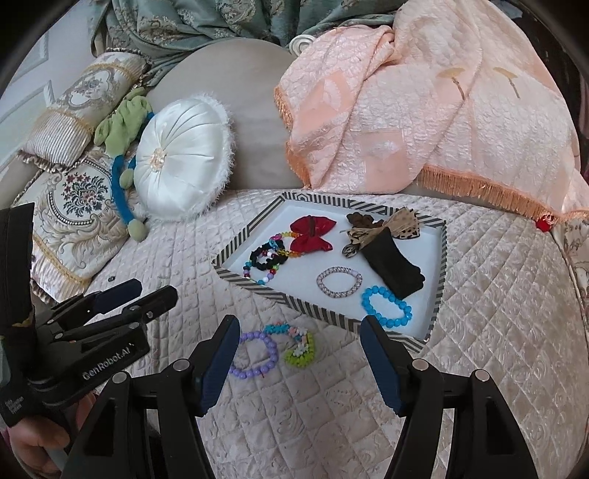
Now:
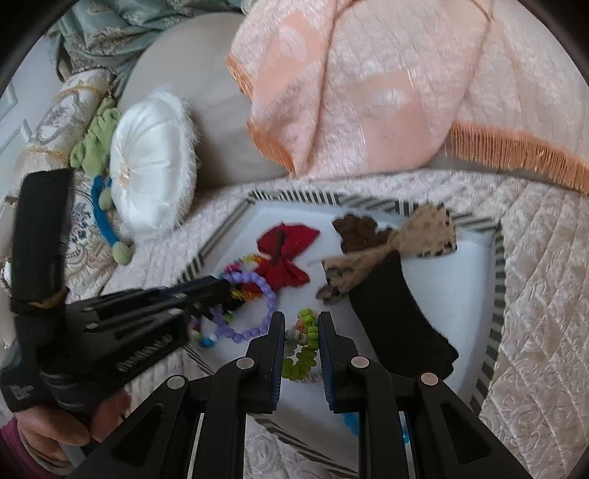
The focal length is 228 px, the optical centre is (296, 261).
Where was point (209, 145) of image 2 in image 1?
[241, 152]
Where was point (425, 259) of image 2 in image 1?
[401, 239]
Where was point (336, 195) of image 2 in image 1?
[349, 200]
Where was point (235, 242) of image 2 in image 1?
[270, 225]
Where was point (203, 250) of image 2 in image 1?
[249, 226]
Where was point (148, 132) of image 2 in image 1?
[195, 127]
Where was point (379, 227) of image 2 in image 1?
[375, 221]
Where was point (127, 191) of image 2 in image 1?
[159, 173]
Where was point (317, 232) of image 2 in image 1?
[335, 222]
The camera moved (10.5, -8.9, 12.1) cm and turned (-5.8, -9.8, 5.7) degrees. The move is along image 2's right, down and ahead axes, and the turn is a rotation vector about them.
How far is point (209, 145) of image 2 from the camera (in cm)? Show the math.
Same point in image 1: (241, 152)
Lens distortion: too large to triangulate
Depth ≈ 45.3 cm
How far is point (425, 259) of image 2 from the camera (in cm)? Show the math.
Same point in image 1: (401, 239)
Lens distortion: too large to triangulate
Depth ≈ 19.3 cm
